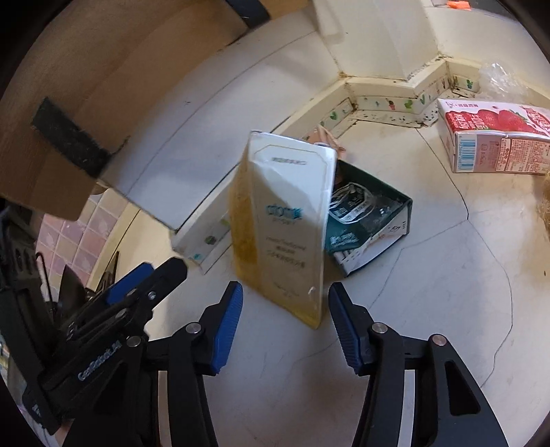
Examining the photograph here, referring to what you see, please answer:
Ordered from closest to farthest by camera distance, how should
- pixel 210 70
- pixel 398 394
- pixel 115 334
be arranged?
pixel 398 394 < pixel 115 334 < pixel 210 70

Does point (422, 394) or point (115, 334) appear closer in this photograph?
point (422, 394)

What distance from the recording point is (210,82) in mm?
122

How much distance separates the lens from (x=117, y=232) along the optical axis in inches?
23.94

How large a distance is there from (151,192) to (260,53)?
142 millimetres

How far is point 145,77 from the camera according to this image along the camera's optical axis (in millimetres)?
93

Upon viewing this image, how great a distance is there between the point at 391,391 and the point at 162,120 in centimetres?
19.1

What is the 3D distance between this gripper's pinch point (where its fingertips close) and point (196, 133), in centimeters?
13.1

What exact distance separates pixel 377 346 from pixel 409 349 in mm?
14

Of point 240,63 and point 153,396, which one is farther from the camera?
point 240,63

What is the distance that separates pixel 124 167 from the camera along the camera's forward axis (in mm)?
123

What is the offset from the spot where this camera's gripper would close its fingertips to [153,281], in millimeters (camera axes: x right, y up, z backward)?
(-93, 4, -1)

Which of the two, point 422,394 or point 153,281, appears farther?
point 153,281

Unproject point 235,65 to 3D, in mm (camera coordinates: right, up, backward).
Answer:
(-36, 130, -122)

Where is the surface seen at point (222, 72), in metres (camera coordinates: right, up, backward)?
(-0.045, 0.123, -0.121)

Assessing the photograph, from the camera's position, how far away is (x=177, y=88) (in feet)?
0.372

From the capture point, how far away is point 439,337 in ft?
0.192

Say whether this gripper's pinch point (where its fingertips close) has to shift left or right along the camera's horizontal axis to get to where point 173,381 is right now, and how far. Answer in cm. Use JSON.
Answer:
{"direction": "left", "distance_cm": 3.4}

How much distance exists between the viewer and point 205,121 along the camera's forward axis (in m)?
0.137

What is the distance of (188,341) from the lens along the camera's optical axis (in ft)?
0.213

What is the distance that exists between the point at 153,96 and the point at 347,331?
182 mm

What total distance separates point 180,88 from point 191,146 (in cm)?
4.8

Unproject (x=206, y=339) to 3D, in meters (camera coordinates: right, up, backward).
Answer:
(-0.028, -0.039, -0.069)

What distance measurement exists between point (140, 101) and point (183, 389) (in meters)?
0.165

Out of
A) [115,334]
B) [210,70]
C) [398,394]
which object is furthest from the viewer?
[210,70]

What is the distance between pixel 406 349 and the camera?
6.1 cm
